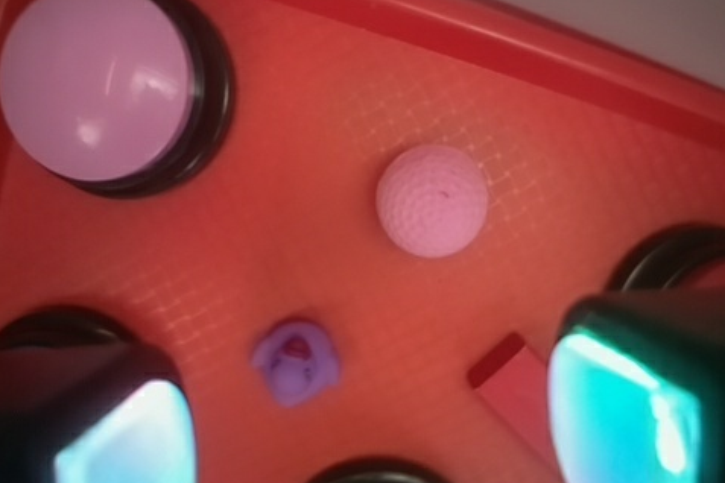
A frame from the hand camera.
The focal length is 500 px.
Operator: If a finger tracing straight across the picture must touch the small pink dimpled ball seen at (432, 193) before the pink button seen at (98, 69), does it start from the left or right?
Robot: Right
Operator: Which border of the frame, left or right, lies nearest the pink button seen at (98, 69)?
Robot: Left
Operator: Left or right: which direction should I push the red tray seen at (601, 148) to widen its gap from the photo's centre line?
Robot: Right
